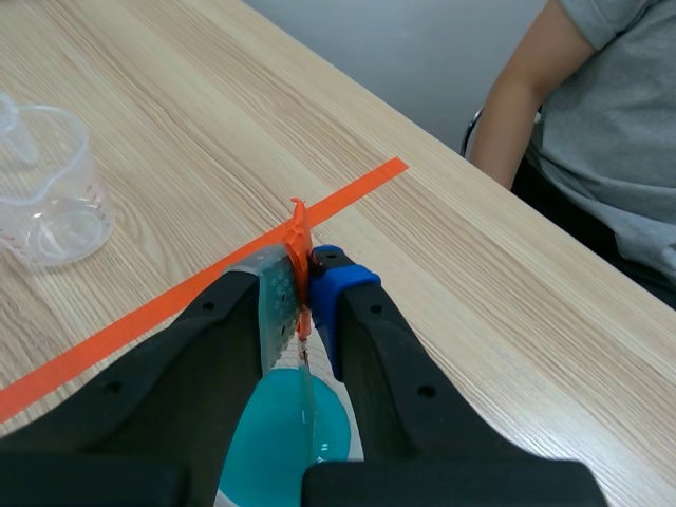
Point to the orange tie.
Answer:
(299, 245)

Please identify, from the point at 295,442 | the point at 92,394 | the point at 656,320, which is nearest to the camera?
the point at 92,394

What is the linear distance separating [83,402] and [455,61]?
3.112 ft

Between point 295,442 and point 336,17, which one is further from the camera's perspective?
point 336,17

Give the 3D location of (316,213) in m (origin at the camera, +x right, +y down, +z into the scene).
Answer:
(-0.026, -0.034, 0.380)

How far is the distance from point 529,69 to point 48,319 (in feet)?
2.203

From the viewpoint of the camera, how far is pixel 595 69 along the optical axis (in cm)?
57.8

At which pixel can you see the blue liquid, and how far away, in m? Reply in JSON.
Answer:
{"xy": [278, 432], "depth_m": 0.242}

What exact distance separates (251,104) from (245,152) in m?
0.081

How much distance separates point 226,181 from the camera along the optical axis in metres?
0.390

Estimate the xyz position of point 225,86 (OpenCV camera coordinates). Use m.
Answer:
(-0.137, -0.191, 0.475)

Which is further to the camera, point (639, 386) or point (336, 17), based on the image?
point (336, 17)

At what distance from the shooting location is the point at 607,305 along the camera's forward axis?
364 mm

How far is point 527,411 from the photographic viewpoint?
0.299 m

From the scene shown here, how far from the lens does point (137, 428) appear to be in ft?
0.198

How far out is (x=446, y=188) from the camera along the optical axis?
425 mm

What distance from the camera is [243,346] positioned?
95mm

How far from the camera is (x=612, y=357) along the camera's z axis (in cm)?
33.4

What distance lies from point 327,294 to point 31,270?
0.311 metres

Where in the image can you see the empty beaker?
(43, 196)
